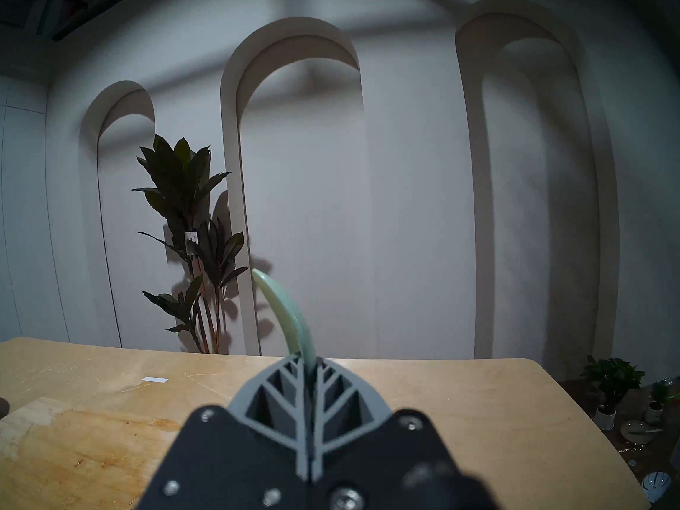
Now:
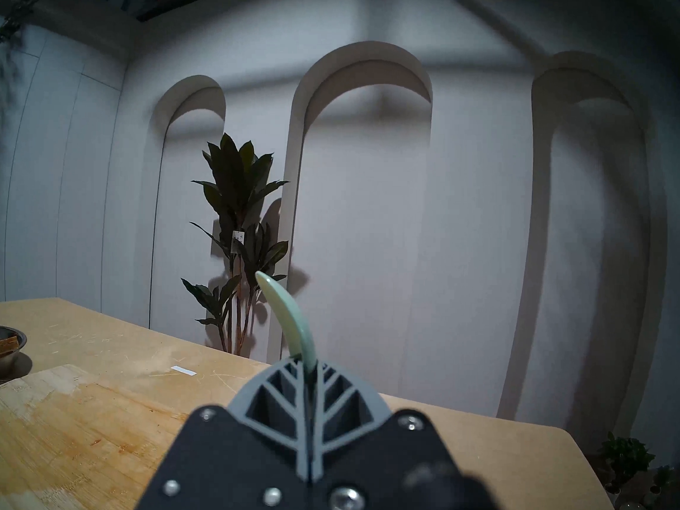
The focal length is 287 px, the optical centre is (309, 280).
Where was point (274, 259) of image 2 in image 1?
[233, 253]
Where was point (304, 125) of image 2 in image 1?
[237, 112]
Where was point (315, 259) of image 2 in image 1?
[273, 245]
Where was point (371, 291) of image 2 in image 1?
[334, 266]
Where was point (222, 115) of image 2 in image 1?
[151, 116]
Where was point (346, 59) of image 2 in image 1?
[267, 39]
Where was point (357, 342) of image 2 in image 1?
[330, 318]
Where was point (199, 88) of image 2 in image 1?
[123, 94]
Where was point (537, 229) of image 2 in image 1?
[480, 177]
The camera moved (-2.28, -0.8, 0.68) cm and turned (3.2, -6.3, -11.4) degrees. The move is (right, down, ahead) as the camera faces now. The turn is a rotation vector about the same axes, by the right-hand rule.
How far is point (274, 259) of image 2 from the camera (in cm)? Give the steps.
Match in image 1: (233, 253)
Lens distortion: small
Without the rotation = (233, 253) rotated by (-3.2, 6.3, 11.4) degrees = (271, 258)
Parallax in x = 271 - 274 = -3 px, too small to triangulate
Depth: about 164.4 cm
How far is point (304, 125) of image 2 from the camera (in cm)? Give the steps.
Match in image 1: (237, 112)
Lens distortion: too large to triangulate
Depth: about 181.1 cm
